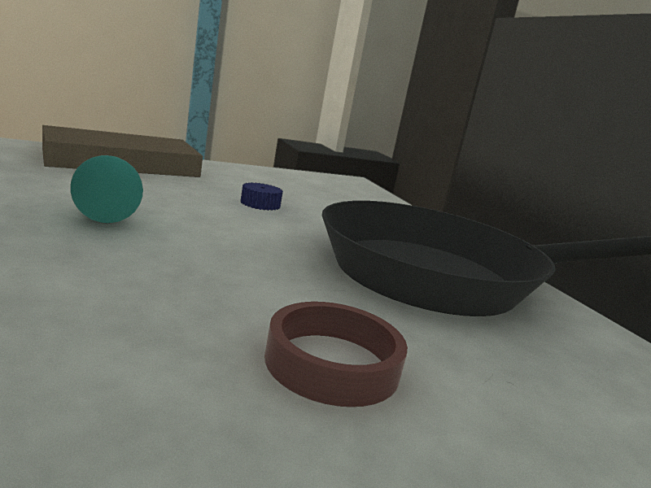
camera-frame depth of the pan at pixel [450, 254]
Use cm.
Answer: 62.7 cm.
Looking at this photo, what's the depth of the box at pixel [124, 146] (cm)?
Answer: 72.7 cm.
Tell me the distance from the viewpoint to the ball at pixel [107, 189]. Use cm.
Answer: 48.8 cm.
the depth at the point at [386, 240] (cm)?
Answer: 63.6 cm.
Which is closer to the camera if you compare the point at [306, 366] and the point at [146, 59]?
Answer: The point at [306, 366].
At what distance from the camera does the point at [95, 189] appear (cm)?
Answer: 48.6 cm.
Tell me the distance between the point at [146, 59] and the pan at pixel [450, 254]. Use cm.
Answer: 249.6 cm.
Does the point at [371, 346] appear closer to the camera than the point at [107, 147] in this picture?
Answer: Yes.
